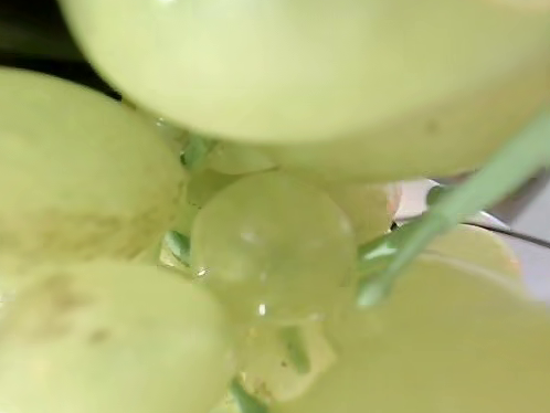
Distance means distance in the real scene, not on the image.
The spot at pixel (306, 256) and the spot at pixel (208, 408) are 36 mm apart.
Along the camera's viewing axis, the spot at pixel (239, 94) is 54 mm out.
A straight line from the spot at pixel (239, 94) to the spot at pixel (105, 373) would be 45 mm long.
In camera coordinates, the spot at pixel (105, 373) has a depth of 47 mm.
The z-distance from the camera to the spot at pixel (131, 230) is 58 mm.
